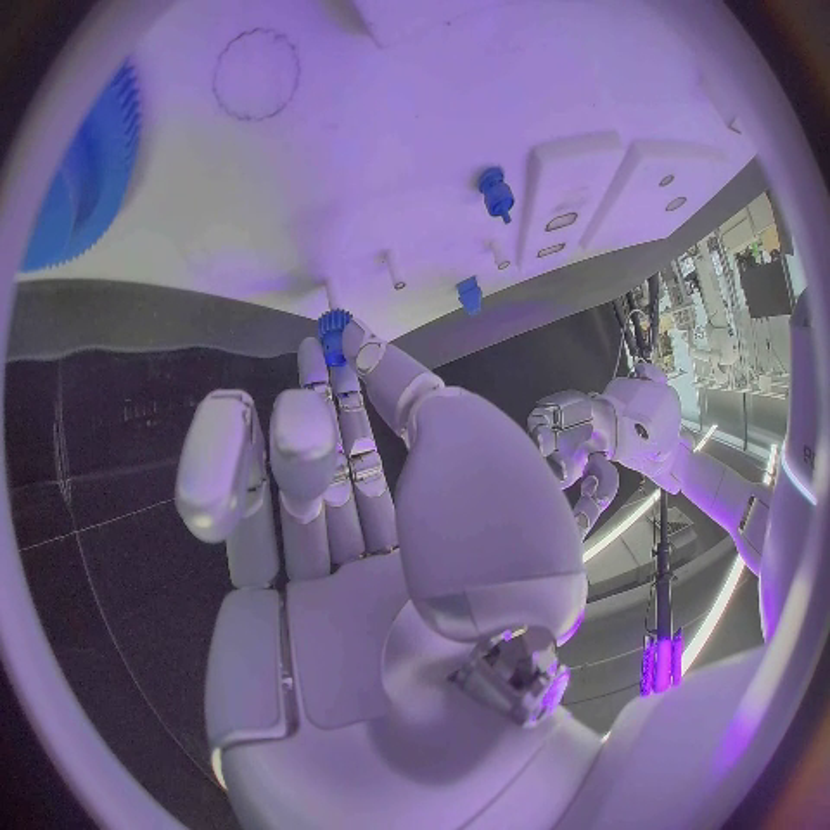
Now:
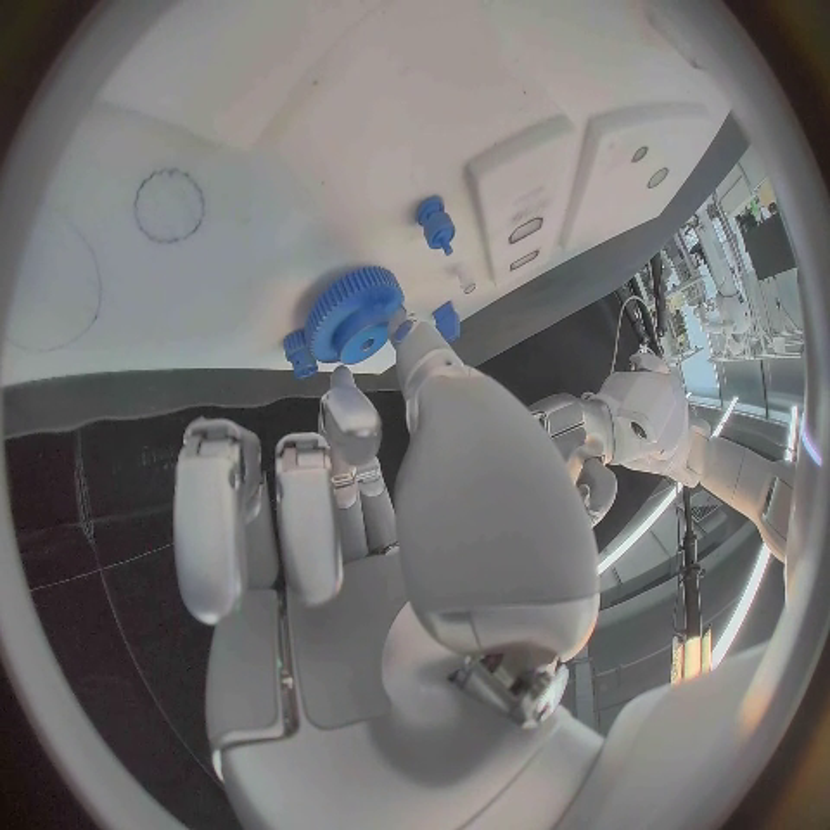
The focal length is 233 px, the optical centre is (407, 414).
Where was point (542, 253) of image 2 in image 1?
[566, 247]
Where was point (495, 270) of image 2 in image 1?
[524, 254]
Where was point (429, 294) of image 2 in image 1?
[460, 265]
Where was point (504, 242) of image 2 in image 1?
[540, 229]
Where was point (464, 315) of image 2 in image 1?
[486, 292]
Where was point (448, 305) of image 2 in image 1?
[473, 279]
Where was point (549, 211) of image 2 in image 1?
[583, 210]
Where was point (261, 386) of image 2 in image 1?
[274, 333]
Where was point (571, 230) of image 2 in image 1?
[595, 233]
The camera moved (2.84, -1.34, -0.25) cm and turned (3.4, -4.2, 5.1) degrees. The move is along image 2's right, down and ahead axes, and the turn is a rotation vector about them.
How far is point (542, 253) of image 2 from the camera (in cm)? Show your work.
Match in image 1: (566, 247)
Lens distortion: too large to triangulate
Depth by eye: about 14.6 cm
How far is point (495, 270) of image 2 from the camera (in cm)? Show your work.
Match in image 1: (524, 254)
Lens distortion: too large to triangulate
Depth by eye: about 15.4 cm
